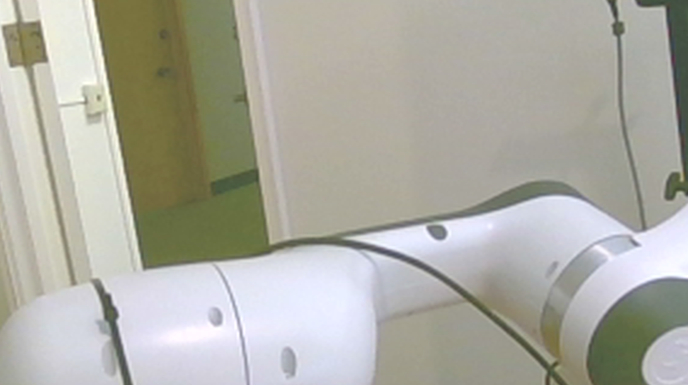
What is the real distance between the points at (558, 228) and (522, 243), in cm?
2.5
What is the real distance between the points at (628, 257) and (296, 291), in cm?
21.3
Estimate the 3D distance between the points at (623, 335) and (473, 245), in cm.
12.1
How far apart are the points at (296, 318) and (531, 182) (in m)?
0.262
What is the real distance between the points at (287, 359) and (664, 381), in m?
0.240
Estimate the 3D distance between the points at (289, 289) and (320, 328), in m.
0.025
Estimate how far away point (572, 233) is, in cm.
58.5
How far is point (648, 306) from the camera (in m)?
0.528
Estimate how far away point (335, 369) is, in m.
0.448
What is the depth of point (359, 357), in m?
0.461
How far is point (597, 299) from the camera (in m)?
0.542
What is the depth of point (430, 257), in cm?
59.5
